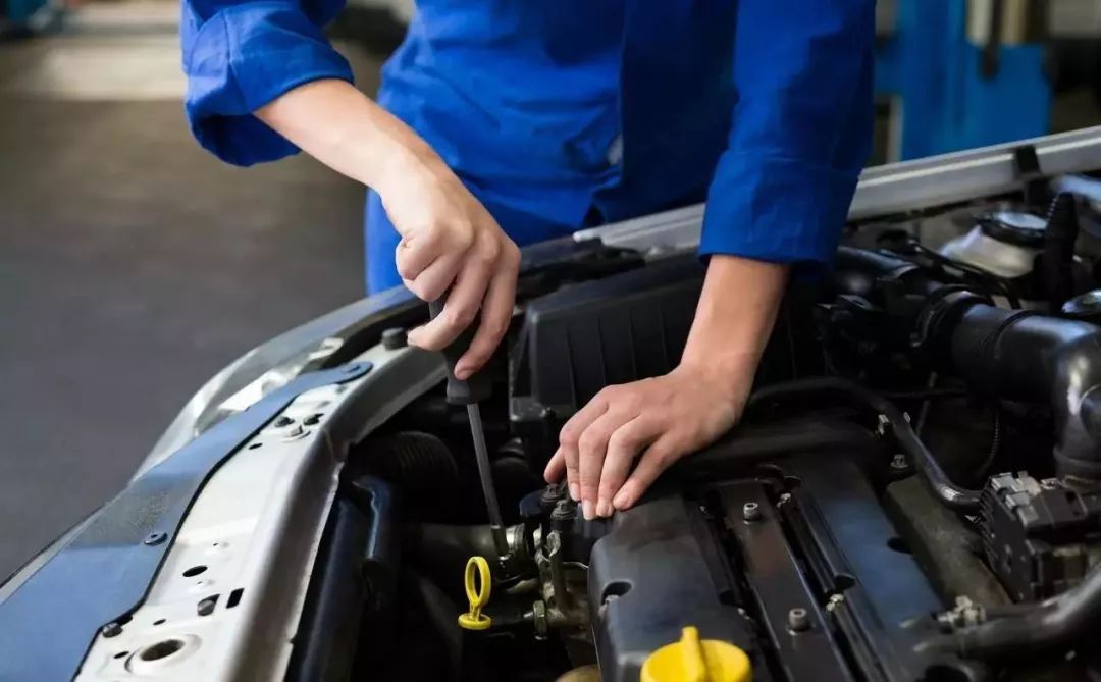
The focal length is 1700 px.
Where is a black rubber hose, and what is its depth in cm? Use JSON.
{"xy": [896, 427], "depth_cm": 140.7}
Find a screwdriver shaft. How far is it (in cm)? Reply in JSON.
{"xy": [486, 480], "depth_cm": 151.6}
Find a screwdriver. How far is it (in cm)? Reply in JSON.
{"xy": [477, 431], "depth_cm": 150.7}
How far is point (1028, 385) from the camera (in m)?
1.369
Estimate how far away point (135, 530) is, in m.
1.407
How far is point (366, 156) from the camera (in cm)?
151.7
